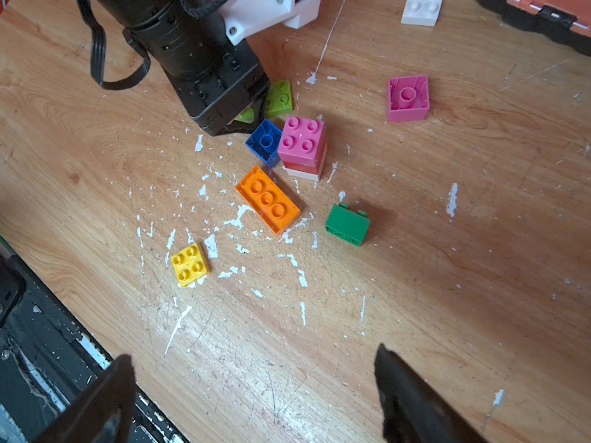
[INFO] distance, fingertips to the green brick at x=347, y=225: 16.6cm
[INFO] the pink brick at x=408, y=96 offset from gripper (L/R): 13.8cm to the right
[INFO] up-down alignment to the pink brick at x=408, y=96, tool frame: 4.9cm up
[INFO] the pink brick at x=408, y=96 along-axis offset from the gripper tips: 21.9cm
